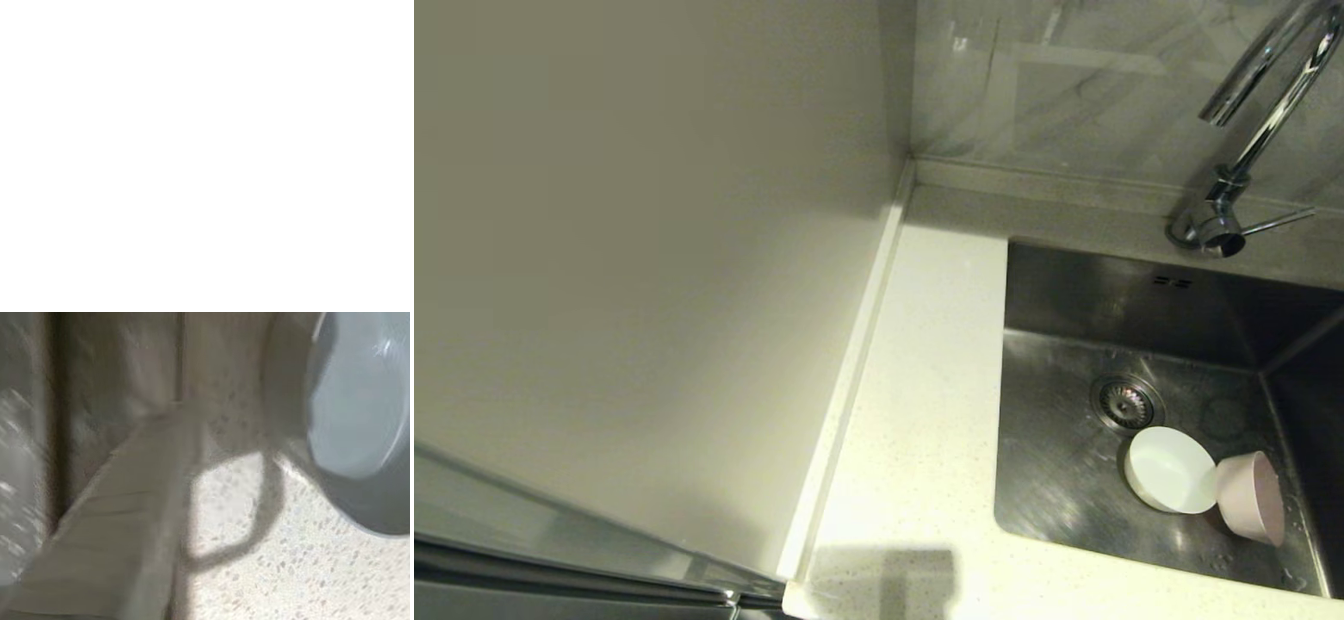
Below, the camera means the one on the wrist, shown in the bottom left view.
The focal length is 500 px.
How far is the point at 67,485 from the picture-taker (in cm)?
40.6

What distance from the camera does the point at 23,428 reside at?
385mm

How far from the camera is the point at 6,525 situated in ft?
1.289

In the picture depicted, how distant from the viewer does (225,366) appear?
0.202 m
